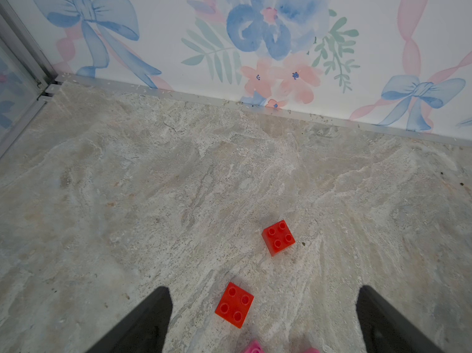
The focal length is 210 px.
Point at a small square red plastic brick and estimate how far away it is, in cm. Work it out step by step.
Pixel: (236, 299)
Edges: (221, 298), (247, 311)
Apparent span = sqrt((247 - 221)^2 + (311 - 298)^2) = 29 px
Actual span ≈ 3.1 cm
Distance = focal length * actual span / apparent span = 210 * 3.1 / 29 = 22.4 cm
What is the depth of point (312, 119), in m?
0.412
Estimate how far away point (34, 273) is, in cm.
22.7
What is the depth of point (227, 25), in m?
0.316
